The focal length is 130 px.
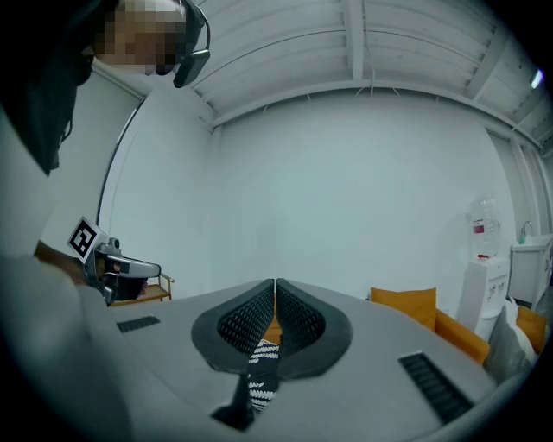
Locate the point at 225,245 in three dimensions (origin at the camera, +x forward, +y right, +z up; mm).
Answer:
(1283, -552, -283)

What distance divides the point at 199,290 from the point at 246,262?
80.8 centimetres

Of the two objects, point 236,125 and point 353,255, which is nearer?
point 353,255

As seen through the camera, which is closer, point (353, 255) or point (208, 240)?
point (353, 255)

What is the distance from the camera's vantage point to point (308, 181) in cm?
106.6

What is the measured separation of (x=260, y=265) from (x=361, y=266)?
821 mm

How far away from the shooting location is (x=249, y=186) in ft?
4.132

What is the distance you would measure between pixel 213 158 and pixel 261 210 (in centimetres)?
97.4

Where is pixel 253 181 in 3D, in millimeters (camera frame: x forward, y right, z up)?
(1251, -245, 361)

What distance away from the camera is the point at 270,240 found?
43.96 inches

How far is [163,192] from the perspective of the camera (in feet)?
3.268

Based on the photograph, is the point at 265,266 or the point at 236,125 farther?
the point at 236,125

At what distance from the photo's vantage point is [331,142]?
1029 mm

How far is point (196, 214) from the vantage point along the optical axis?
4.484 ft

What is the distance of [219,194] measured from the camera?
54.85 inches

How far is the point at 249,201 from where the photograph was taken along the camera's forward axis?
1.238 meters

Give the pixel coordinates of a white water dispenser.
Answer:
(480, 289)

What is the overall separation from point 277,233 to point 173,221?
1043 mm
